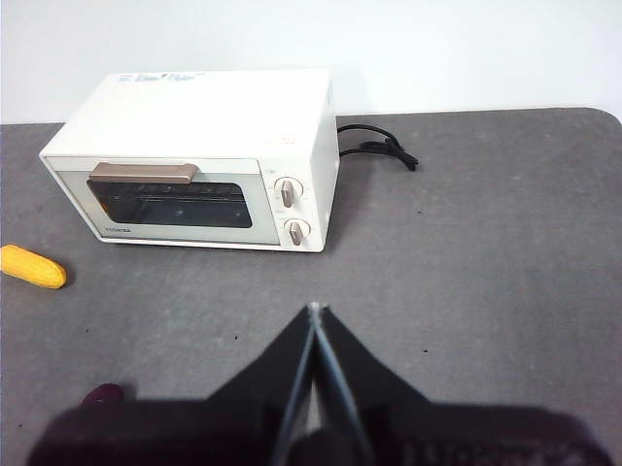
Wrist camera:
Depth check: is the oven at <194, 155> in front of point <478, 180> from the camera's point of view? Yes.
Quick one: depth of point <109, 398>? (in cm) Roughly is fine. 51 cm.
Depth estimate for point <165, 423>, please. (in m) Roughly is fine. 0.05 m.
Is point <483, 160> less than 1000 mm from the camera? Yes.
